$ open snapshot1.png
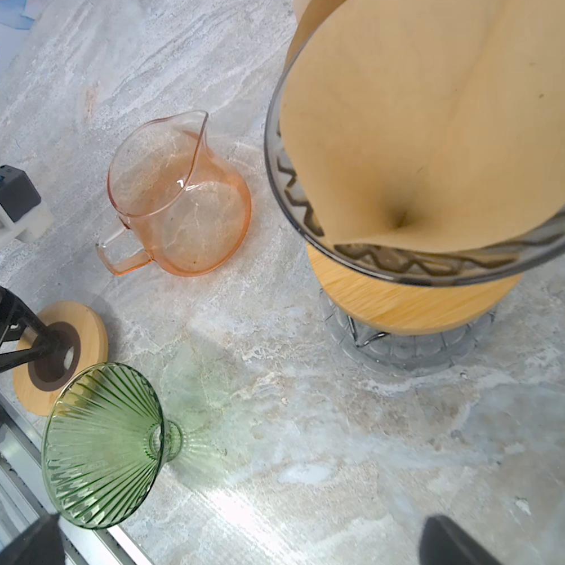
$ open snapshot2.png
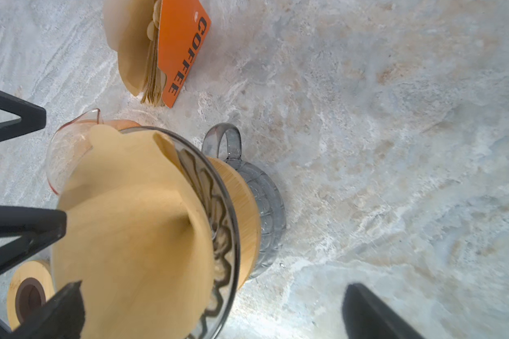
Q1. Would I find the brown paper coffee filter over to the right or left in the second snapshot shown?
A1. left

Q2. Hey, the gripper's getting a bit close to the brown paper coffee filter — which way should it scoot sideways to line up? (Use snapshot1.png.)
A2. right

